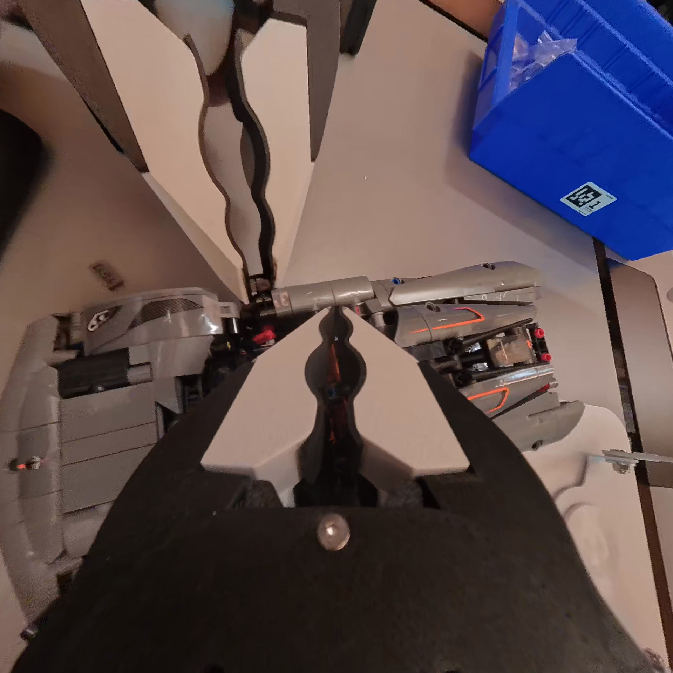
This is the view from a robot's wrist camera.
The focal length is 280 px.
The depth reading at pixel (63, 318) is 122 millimetres.
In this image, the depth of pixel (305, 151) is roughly 117 millimetres.
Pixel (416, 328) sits 142 millimetres from the camera.
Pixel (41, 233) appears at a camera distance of 158 millimetres.
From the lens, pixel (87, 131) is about 180 millimetres away.
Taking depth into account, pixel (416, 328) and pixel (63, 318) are 160 millimetres apart.
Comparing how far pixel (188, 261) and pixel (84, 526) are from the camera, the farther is pixel (188, 261).
